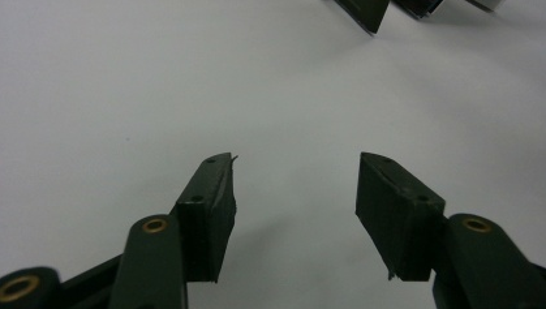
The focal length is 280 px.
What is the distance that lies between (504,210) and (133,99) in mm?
224

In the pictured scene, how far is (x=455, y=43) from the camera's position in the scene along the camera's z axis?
0.906ft

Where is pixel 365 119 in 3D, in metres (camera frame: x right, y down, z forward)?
(0.061, -0.023, 0.186)

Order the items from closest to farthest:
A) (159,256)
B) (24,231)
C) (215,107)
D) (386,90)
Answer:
(159,256)
(24,231)
(215,107)
(386,90)

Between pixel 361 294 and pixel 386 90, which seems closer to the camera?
pixel 361 294

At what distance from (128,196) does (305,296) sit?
0.089 meters

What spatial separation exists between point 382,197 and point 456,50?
0.262m

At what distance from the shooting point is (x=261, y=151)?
0.155 meters

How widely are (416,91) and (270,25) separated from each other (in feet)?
0.425

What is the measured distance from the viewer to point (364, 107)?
19.3 centimetres

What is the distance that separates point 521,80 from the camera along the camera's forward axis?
0.836 feet

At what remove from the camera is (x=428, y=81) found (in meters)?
0.227

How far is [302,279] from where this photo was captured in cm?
12.0

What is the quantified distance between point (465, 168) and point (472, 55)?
155mm

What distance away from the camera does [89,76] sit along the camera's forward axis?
16.9cm

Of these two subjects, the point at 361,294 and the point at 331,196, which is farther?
the point at 331,196

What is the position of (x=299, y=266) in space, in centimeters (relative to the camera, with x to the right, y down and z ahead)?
(1.1, 4.9, 12.3)

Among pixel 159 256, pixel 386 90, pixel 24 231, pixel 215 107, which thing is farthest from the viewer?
pixel 386 90

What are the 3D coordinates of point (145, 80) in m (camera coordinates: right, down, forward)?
(-0.079, -0.046, 0.174)

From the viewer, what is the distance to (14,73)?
0.525 feet

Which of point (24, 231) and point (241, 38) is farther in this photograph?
point (241, 38)

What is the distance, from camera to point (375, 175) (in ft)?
0.277

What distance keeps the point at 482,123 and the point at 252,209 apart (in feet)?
0.613
